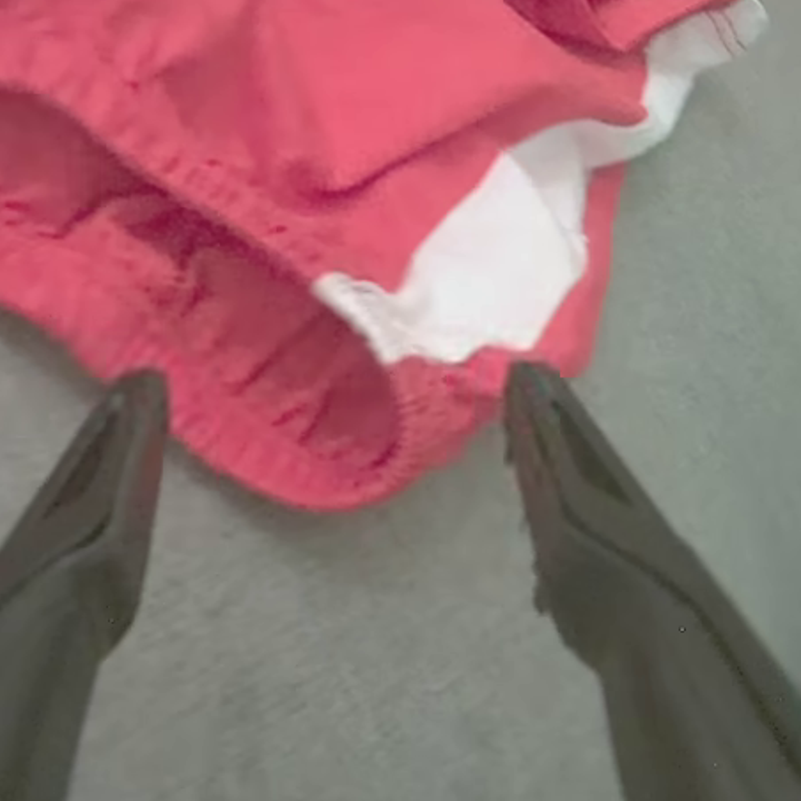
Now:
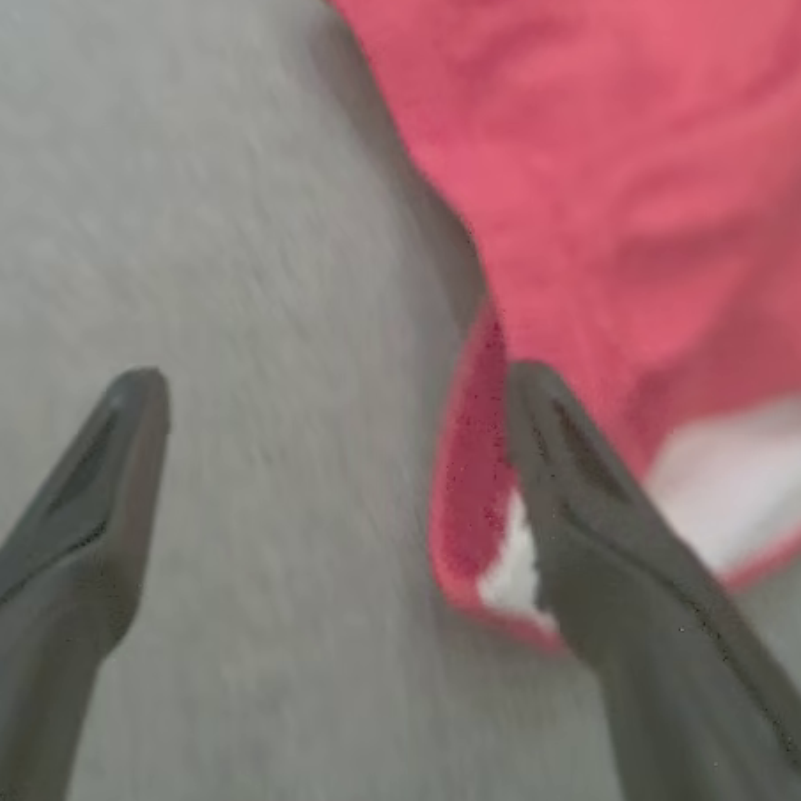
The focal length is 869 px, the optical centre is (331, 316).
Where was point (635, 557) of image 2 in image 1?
on the gripper
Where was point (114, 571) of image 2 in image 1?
on the gripper
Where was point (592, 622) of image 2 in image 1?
on the gripper
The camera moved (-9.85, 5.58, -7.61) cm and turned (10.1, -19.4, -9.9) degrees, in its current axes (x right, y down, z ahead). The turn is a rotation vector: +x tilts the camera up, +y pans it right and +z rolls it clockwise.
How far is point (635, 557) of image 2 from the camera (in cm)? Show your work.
Same point in image 1: it moves with the camera, so can't triangulate
Estimated depth ≈ 7.4 cm
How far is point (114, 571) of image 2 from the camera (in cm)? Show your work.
Same point in image 1: it moves with the camera, so can't triangulate
Estimated depth ≈ 8.0 cm
